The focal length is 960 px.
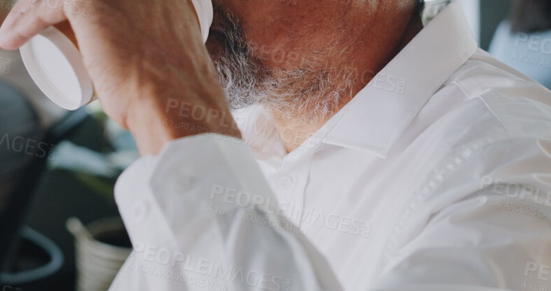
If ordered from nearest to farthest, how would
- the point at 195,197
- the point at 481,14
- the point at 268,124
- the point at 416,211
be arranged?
1. the point at 195,197
2. the point at 416,211
3. the point at 268,124
4. the point at 481,14

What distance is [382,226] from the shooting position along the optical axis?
996 mm

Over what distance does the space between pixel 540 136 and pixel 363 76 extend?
33cm

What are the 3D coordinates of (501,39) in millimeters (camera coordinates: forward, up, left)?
(2881, 325, -691)

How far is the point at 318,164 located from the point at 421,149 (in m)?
0.17

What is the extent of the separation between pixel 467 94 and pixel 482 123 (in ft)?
0.37

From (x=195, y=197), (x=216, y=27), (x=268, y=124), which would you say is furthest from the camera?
(x=268, y=124)

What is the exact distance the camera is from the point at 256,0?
3.30 ft

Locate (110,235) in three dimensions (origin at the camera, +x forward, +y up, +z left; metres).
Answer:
(3.15, -0.29, 0.53)

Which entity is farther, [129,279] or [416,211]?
[129,279]

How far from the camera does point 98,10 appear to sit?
786 mm

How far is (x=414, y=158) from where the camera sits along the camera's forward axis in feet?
3.24

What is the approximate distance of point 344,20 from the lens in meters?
1.09

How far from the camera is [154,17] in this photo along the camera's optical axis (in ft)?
2.62

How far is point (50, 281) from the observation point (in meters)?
2.13

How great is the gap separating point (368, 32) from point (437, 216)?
0.37 meters

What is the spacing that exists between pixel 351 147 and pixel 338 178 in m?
0.05

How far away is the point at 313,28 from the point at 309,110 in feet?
0.37

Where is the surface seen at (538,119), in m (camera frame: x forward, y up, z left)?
(0.87, 0.02, -0.24)

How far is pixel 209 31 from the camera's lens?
1007mm

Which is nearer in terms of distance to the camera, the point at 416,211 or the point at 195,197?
the point at 195,197

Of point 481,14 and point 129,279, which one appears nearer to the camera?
point 129,279

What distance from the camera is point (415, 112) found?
102cm
